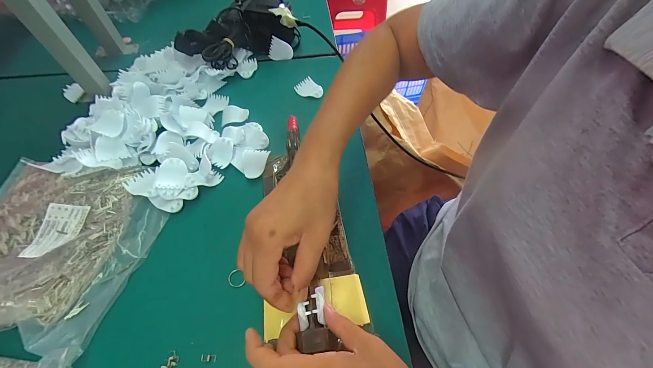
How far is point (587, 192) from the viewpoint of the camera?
0.602ft

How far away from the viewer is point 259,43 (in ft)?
1.71

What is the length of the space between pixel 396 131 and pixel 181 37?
43.3 cm

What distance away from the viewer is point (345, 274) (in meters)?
0.32

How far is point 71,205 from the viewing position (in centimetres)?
35.5

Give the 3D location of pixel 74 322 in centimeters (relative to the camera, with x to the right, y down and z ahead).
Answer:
(-26.8, 14.7, 29.8)

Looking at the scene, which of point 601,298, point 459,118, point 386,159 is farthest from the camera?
point 459,118

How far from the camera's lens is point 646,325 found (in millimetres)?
162

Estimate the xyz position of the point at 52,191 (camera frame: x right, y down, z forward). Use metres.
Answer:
(-0.360, 0.010, 0.368)

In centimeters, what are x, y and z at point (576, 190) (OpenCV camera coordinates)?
(17.1, 0.5, 19.1)

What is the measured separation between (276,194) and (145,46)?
1.887ft

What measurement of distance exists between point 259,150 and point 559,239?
1.138ft

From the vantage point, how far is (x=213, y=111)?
1.502 feet

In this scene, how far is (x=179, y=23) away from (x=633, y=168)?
3.155 feet

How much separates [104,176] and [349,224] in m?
0.34

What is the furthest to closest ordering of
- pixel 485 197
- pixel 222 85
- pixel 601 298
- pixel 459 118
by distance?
pixel 459 118 > pixel 222 85 > pixel 485 197 > pixel 601 298

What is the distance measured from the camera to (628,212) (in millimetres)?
167

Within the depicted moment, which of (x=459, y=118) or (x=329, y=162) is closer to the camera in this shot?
(x=329, y=162)

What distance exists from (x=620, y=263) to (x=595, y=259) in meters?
0.01

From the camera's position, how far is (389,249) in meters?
0.50

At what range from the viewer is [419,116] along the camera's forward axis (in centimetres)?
61.9

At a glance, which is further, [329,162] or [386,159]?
[386,159]

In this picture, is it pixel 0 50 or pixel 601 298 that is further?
pixel 0 50
